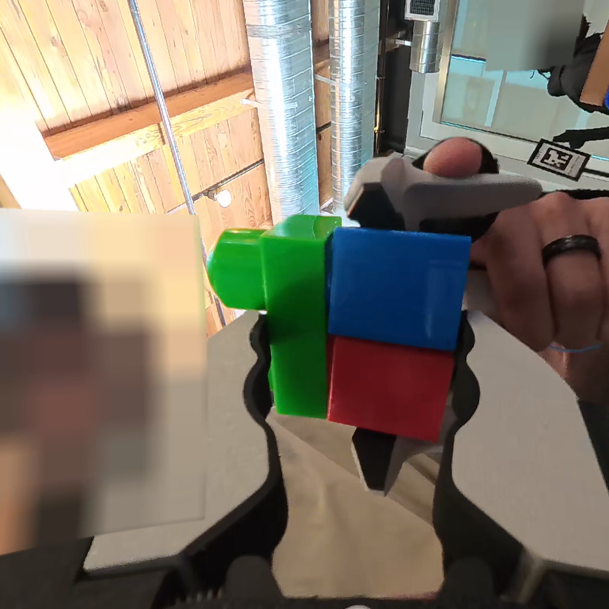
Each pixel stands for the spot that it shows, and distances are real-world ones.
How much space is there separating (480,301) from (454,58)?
564.3cm

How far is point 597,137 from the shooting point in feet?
5.82

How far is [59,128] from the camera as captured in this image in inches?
104.07

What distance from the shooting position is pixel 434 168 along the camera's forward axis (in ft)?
0.48

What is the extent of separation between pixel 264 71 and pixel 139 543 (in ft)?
10.78

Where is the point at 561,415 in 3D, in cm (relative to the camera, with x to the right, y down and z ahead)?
(5.3, 2.3, 7.6)

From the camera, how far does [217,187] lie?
369.4cm

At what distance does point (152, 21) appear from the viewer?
9.351 ft

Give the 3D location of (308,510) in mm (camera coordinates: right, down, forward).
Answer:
(8, 200, 390)

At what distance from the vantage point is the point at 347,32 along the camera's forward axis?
325.9cm

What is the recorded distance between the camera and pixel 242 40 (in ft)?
11.20

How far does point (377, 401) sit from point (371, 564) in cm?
29.4

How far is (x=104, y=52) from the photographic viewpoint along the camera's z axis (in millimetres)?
2697

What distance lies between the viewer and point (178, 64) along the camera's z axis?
10.127 feet

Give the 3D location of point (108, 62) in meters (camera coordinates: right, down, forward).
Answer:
(-1.059, -1.349, 2.735)
